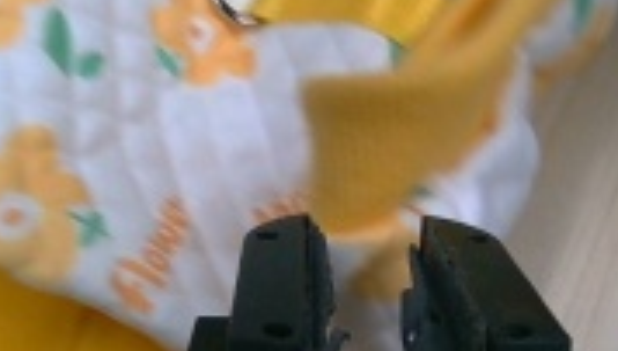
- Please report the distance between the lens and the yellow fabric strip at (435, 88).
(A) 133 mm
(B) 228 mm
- A
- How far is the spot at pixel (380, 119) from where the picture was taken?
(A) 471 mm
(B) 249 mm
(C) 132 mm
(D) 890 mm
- C
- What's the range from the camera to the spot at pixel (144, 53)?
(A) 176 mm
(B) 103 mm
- A
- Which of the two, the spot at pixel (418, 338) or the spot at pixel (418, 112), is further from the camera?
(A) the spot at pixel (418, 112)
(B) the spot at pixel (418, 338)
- A
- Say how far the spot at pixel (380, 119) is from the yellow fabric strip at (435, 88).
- 11 mm
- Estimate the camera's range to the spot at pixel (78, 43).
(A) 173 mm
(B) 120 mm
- A
